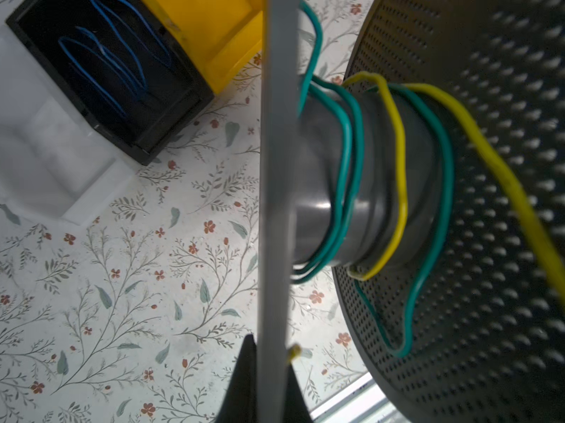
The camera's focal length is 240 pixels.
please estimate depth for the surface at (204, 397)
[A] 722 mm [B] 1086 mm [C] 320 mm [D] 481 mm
[C]
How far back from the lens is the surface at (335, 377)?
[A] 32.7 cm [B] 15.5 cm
[A]
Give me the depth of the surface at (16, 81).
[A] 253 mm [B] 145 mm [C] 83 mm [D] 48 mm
[A]
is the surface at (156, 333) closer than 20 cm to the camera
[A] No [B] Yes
[A]
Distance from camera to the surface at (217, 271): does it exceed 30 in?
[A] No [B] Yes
[A]
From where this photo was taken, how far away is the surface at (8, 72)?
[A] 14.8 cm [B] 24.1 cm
[B]
